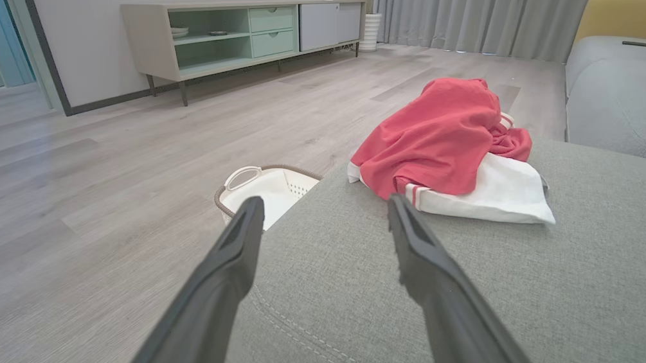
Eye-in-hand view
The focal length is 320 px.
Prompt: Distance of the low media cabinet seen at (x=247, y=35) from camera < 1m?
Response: no

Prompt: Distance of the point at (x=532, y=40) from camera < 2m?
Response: no

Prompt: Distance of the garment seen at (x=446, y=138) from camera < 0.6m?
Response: yes

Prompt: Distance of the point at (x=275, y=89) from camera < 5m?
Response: yes

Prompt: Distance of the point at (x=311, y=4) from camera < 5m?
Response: yes

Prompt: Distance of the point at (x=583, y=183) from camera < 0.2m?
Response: no

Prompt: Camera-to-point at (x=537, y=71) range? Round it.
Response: approx. 2.7m

